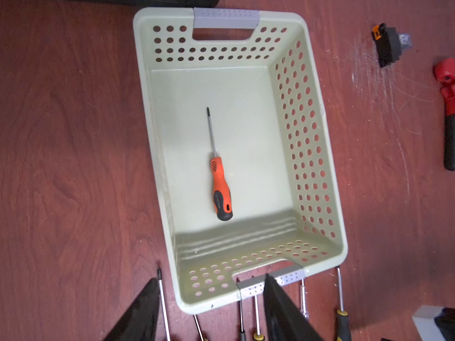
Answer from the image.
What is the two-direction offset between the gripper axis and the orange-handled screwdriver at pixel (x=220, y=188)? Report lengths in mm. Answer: 9 right; 53 down
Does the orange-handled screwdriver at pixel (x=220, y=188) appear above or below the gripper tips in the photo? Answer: Above
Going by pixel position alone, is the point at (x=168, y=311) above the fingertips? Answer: No
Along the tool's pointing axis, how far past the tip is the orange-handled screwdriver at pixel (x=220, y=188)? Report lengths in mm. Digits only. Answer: 167
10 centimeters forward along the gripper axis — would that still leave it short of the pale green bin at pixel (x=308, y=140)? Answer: Yes
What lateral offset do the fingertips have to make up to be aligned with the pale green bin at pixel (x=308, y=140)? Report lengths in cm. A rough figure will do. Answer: 13 right
